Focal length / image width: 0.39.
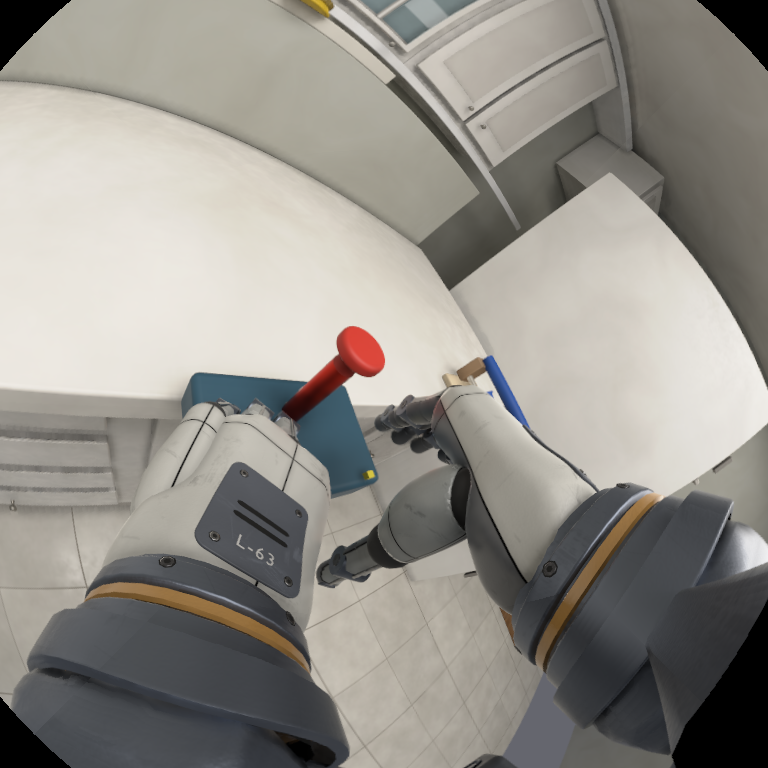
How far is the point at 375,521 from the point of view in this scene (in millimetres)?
1487

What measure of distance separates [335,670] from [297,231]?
5.110 ft

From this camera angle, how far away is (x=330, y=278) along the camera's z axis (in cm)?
57.0

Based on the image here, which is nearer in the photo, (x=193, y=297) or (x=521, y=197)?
(x=193, y=297)

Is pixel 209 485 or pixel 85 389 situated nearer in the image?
pixel 209 485

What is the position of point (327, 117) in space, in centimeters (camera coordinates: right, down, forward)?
(-18.2, -86.1, 68.0)

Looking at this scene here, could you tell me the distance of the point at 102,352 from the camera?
7.42 inches

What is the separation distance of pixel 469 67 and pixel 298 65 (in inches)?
25.85

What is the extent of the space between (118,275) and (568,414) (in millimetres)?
1318

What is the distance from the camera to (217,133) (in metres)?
0.568

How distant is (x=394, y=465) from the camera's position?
153.5 cm

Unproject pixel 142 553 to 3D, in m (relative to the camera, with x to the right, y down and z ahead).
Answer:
(-0.058, 0.041, 0.047)

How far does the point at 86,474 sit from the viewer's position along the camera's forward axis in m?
0.365

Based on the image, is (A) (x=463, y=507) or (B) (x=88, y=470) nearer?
(A) (x=463, y=507)

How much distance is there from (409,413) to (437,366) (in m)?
0.567

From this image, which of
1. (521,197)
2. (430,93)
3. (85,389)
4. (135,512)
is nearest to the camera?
(135,512)

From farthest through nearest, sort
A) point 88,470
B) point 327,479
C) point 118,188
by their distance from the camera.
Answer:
point 88,470 > point 118,188 > point 327,479

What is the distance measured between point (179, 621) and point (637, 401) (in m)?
1.275

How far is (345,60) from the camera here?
1.652 feet

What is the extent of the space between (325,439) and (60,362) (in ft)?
0.888

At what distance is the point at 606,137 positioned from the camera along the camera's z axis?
117.2cm

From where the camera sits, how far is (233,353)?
0.312 m

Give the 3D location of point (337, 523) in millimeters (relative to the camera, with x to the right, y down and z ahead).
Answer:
(-223, 670, 1316)
